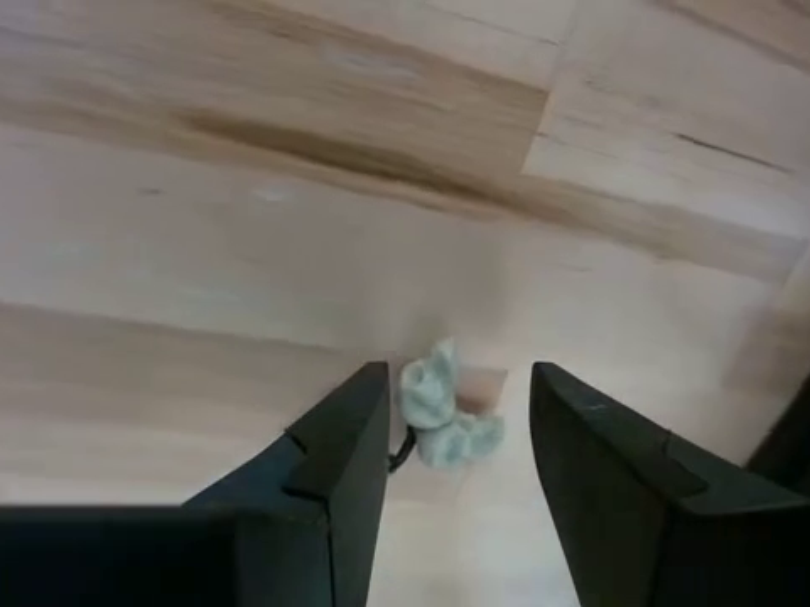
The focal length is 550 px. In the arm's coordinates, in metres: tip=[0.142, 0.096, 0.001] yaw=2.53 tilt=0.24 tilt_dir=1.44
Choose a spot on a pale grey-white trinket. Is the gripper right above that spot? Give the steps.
Pale grey-white trinket: pixel (442, 410)
Spot straight below the gripper: (466, 367)
Gap right in the picture ≈ -0.005 m
Gap up in the picture ≈ -0.006 m
Picture right, in the arm's axes = (cos(yaw), sin(yaw)) = (cos(2.53), sin(2.53)) = (-0.819, 0.574)
Picture up, in the arm's axes = (-sin(yaw), cos(yaw)) = (-0.574, -0.819)
Move = gap right × picture right + gap up × picture up = -0.005 × (-0.819, 0.574) + (-0.006) × (-0.574, -0.819) = (0.008, 0.002) m
Target = tip + move = (0.142, 0.096) + (0.008, 0.002) = (0.150, 0.098) m
Distance to move = √(0.008² + 0.002²) = 0.008 m
Lined up (within 0.02 m)? 0.008 < 0.02, so yes
